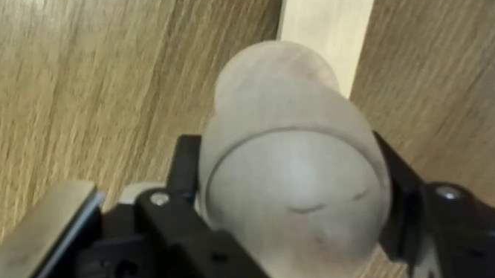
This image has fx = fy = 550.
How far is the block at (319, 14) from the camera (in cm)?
19.4
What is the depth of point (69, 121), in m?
0.262
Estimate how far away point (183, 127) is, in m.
0.256
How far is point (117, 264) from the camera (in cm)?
11.6
